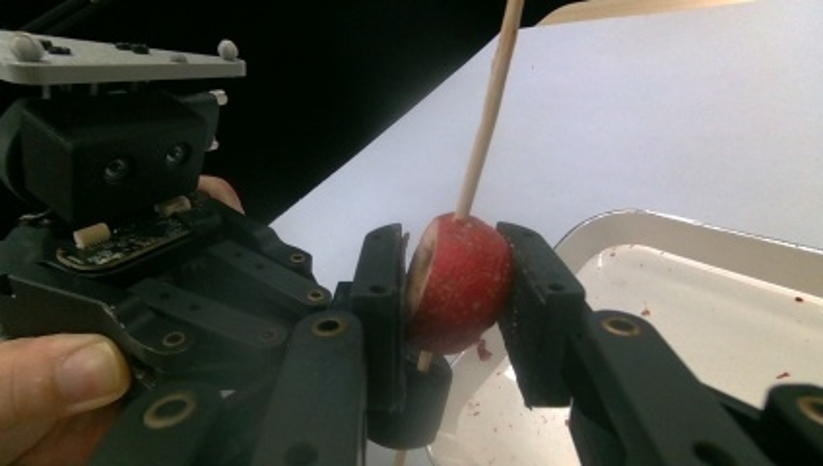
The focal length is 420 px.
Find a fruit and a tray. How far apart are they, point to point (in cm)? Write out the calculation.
Fruit: at (459, 284), depth ≈ 8.3 cm
Tray: at (724, 286), depth ≈ 17.3 cm
Difference across the image ≈ 12.1 cm
Depth difference = 17.3 - 8.3 = 9.0 cm
Distance = √(difference across the image² + depth difference²) = √(12.1² + 9.0²) = 15.1 cm
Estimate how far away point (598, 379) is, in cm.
6.3
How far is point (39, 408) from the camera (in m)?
0.103
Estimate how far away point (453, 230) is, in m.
0.089
